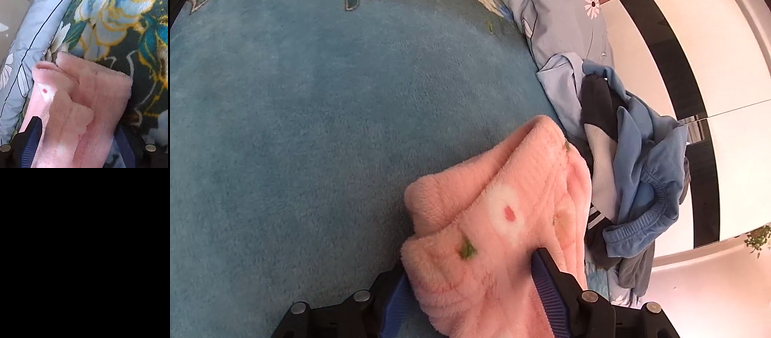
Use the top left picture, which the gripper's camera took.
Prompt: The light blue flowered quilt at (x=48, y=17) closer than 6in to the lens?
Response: no

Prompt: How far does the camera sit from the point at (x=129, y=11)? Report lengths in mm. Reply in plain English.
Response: Along the camera's viewing axis, the point at (x=129, y=11) is 151mm out.

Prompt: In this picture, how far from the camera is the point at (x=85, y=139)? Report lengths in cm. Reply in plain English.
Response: Seen from the camera, the point at (x=85, y=139) lies at a depth of 11.2cm.

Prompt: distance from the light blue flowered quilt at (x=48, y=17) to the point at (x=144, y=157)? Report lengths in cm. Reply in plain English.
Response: A straight line from the light blue flowered quilt at (x=48, y=17) to the point at (x=144, y=157) would be 31.5cm long.

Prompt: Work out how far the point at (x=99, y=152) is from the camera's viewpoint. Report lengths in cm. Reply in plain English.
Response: Along the camera's viewing axis, the point at (x=99, y=152) is 11.0cm out.

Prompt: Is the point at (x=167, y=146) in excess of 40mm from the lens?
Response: yes

